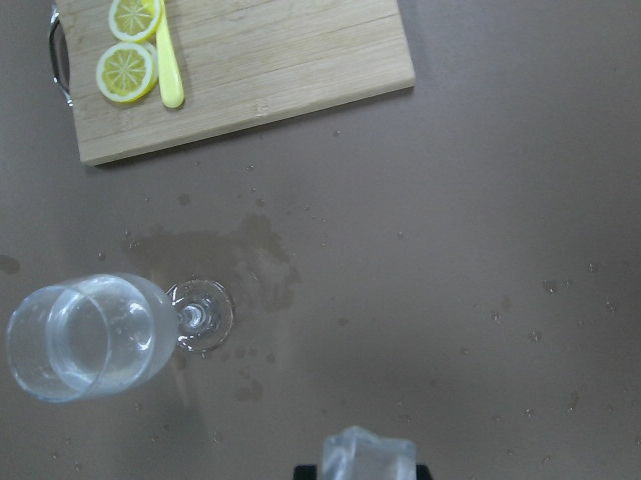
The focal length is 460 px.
Guess how far point (512, 382) is from the lens. Answer in cm.

39.5 cm or so.

how far between point (451, 428) and point (512, 382)
Answer in cm.

Close to 6.6 cm.

In this picture, how far from the camera is point (621, 232) (cm)?

About 39.4 cm from the camera.

